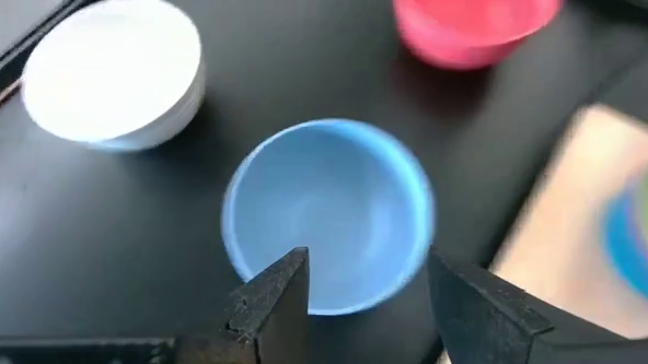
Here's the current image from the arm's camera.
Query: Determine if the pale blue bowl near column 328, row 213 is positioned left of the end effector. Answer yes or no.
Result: yes
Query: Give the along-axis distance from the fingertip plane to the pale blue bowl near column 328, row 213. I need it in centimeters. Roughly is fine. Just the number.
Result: 20
